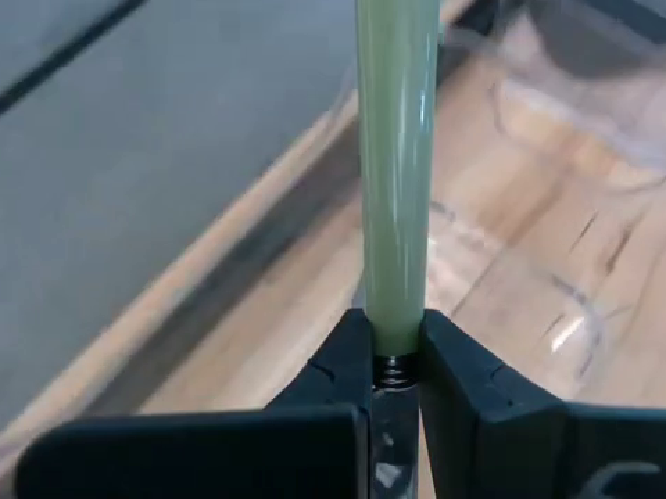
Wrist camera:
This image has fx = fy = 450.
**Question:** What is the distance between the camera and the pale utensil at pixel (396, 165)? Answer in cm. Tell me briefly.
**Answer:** Roughly 8.4 centimetres.

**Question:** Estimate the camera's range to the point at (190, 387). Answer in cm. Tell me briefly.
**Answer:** Approximately 24.1 centimetres.

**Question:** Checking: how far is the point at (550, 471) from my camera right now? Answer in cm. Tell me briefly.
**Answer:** Roughly 4.5 centimetres from the viewpoint.

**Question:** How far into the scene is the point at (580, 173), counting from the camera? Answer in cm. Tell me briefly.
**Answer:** Close to 27.0 centimetres.

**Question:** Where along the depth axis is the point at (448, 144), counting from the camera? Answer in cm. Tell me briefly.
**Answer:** I'd say 28.7 centimetres.

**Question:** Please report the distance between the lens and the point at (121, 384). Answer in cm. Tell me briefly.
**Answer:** 23.3 centimetres from the camera.

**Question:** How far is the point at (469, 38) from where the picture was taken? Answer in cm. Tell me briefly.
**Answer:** I'd say 31.8 centimetres.

